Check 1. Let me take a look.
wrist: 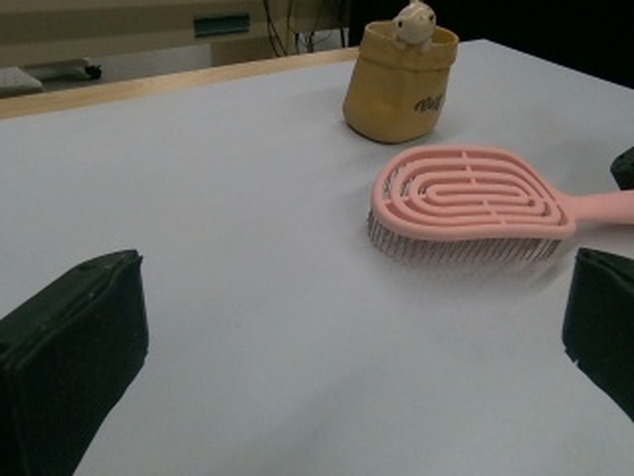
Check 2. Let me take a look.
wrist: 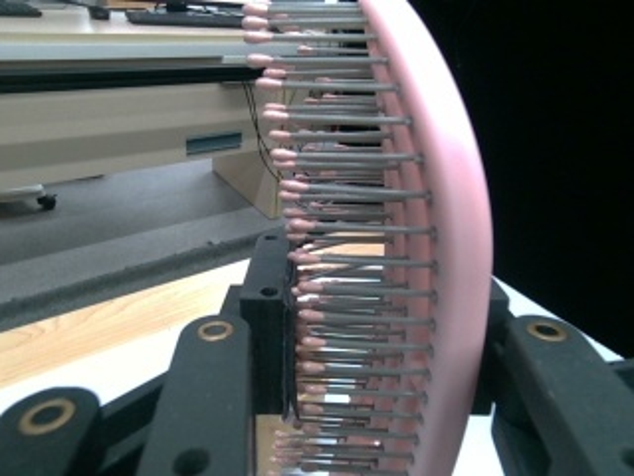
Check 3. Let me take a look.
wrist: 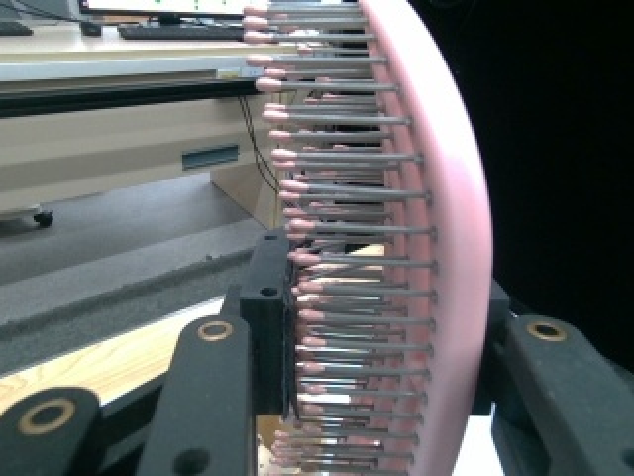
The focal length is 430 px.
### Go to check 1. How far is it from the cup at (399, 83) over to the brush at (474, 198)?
I get 5.1 inches.

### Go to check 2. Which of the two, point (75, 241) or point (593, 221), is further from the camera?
Looks like point (75, 241).

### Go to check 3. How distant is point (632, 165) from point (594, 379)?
Just about 36.5 inches.

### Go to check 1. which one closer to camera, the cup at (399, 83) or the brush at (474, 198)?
The brush is closer to the camera.

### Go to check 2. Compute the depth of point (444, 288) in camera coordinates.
I'd estimate 2.8 inches.

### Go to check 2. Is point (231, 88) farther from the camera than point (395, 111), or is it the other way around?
The farther one is point (231, 88).

